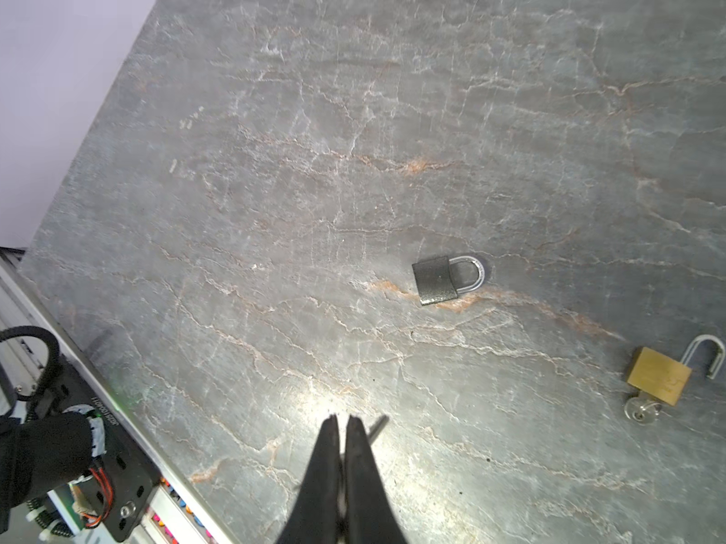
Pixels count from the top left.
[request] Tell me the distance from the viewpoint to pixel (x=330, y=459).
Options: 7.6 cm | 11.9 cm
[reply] 7.6 cm
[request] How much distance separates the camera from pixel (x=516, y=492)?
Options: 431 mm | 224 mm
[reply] 224 mm
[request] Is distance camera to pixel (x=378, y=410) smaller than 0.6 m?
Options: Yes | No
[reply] Yes
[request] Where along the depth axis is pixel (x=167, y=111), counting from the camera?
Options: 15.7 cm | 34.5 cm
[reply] 34.5 cm
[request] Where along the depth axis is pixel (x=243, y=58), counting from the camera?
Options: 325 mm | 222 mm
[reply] 325 mm
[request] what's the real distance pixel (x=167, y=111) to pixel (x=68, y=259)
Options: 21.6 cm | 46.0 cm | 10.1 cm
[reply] 21.6 cm
